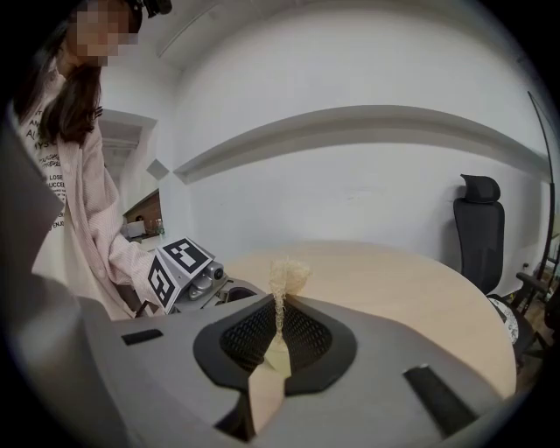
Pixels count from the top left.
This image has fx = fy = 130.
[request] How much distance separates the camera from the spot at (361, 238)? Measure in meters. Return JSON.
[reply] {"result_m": 0.740}
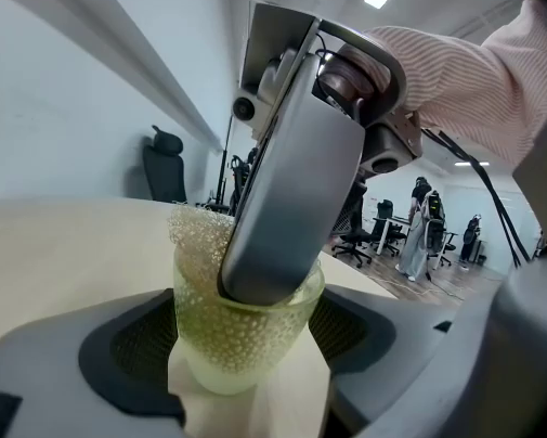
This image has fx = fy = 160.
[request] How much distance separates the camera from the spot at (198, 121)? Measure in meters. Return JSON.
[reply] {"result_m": 1.526}
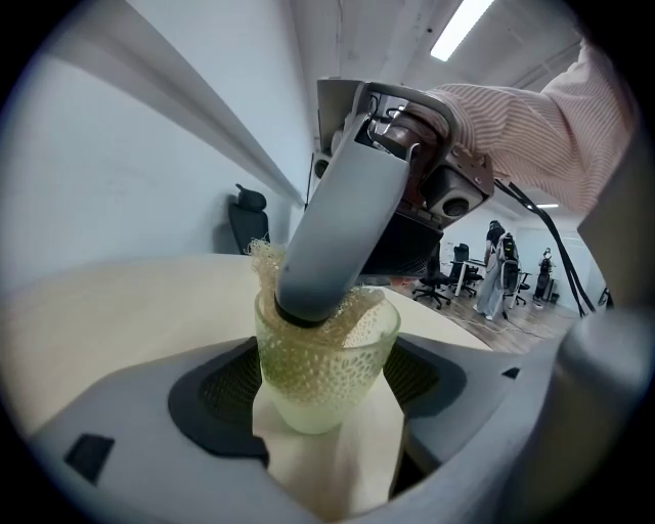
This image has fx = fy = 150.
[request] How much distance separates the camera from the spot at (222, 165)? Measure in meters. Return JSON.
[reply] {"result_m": 0.805}
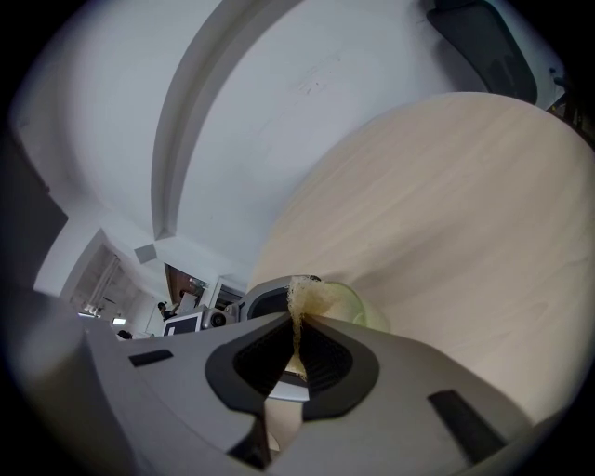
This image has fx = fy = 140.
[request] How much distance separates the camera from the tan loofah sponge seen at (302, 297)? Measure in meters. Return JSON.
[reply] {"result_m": 0.104}
